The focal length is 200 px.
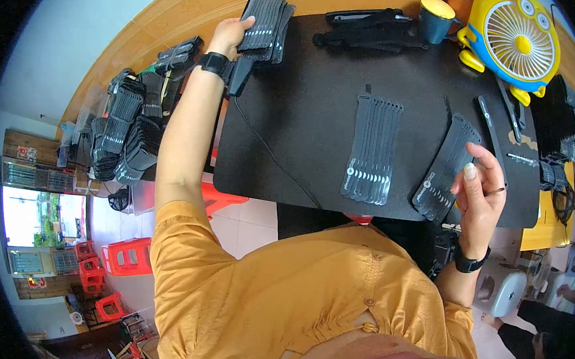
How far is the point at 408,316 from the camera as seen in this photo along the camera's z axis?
0.177 metres

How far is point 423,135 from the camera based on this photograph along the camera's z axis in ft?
0.995

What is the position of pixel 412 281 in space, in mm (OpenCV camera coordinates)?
(182, 151, 229)

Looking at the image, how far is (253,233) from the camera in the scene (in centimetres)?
118.9

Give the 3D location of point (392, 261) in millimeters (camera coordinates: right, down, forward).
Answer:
(161, 127, 266)

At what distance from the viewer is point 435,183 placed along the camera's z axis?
279 millimetres

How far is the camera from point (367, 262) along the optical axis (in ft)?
0.859

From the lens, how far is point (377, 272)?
0.252 meters

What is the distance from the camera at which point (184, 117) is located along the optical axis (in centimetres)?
26.6

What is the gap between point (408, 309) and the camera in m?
0.186

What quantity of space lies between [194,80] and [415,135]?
387 mm

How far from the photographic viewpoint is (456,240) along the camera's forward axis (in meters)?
0.230

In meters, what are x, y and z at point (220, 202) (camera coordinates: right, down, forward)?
(-0.385, 0.129, 1.125)

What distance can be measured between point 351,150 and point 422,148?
5.30 inches

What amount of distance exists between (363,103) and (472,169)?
0.238 meters
